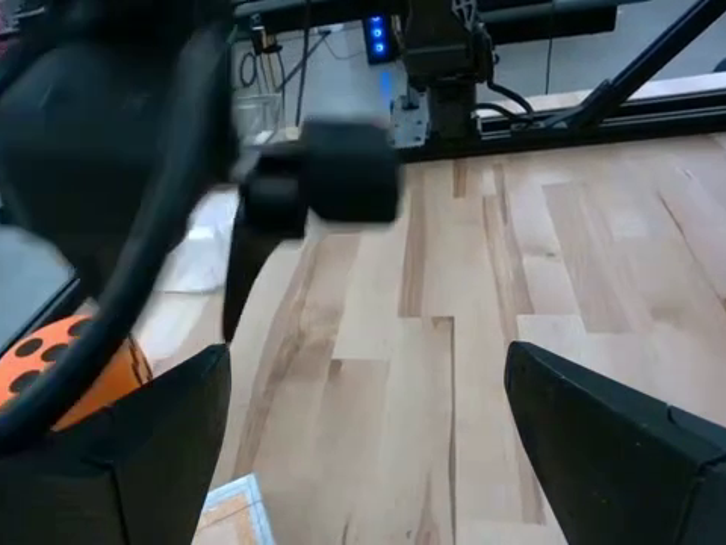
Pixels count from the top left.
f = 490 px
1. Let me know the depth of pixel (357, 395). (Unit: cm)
32.7 centimetres.
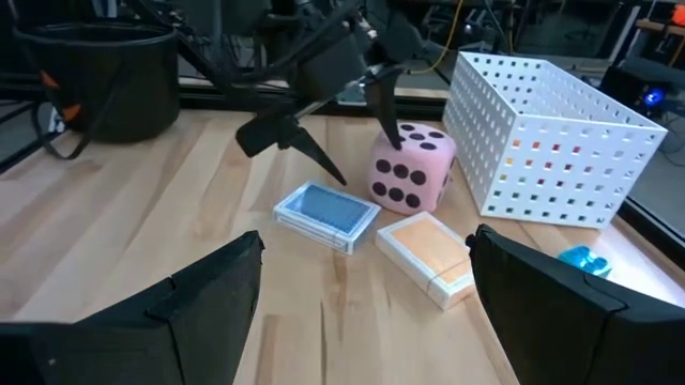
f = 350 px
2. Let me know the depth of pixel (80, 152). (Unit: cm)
44.5 centimetres.
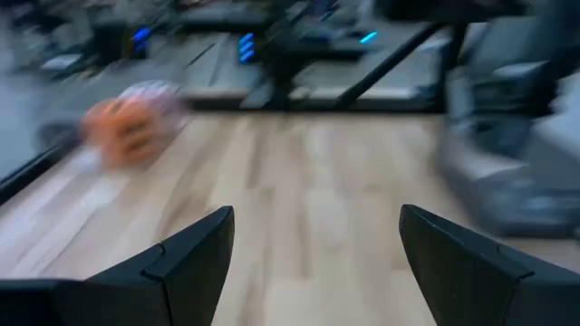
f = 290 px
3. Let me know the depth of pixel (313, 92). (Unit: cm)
69.2 centimetres.
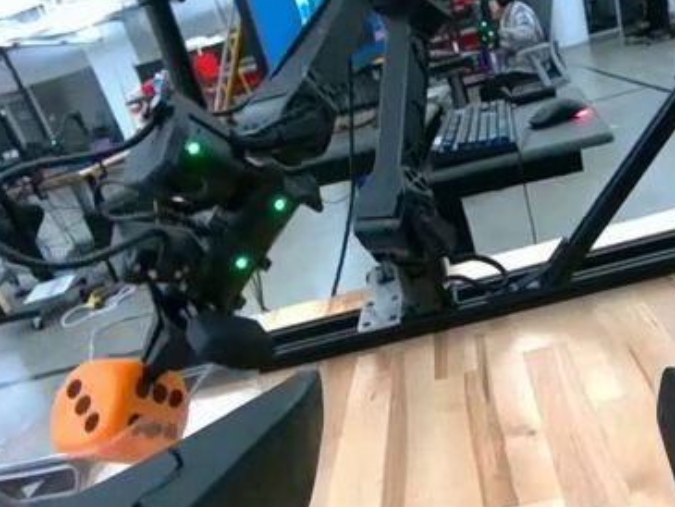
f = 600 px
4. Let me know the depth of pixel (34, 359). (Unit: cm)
359.5 centimetres.
